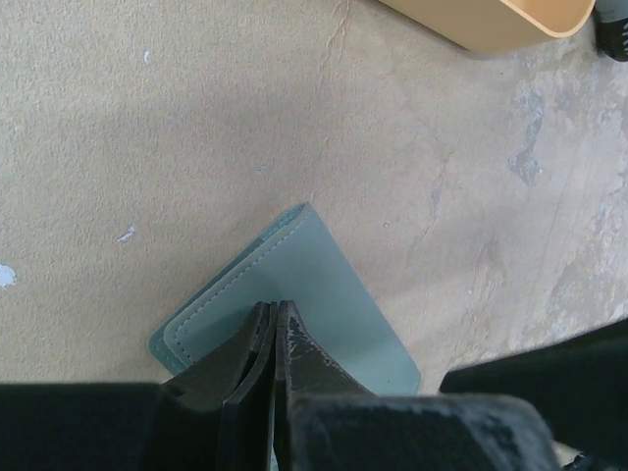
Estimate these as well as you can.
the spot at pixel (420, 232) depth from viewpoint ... 21.9 centimetres
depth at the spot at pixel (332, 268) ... 16.9 centimetres
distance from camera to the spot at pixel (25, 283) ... 12.4 centimetres
